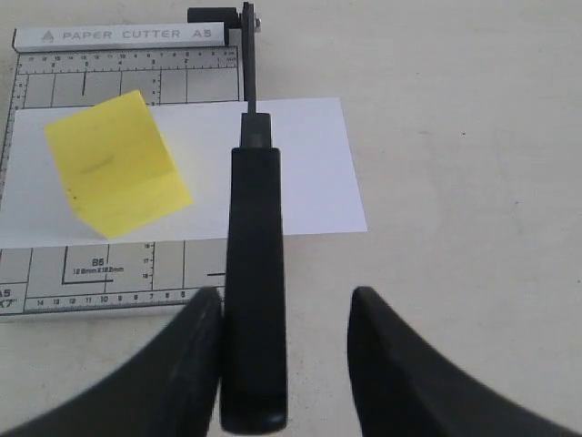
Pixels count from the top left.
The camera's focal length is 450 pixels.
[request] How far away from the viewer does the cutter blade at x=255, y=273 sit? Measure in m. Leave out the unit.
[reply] 0.128
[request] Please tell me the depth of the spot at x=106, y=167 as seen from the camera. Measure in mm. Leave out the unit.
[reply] 258
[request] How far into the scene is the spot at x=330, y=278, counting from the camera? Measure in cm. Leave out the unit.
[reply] 33.6
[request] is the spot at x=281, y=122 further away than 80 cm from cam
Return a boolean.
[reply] False
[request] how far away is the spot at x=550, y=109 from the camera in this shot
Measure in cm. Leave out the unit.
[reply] 38.7
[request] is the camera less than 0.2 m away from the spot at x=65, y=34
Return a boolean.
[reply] False
